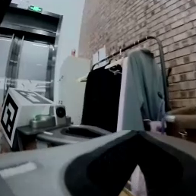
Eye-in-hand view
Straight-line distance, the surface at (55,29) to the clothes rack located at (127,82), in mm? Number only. 2993
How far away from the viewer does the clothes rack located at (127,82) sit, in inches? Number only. 20.2
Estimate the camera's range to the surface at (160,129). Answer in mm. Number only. 524
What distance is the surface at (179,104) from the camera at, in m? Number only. 0.669
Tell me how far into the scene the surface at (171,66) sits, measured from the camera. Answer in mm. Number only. 705
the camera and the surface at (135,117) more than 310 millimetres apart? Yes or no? yes
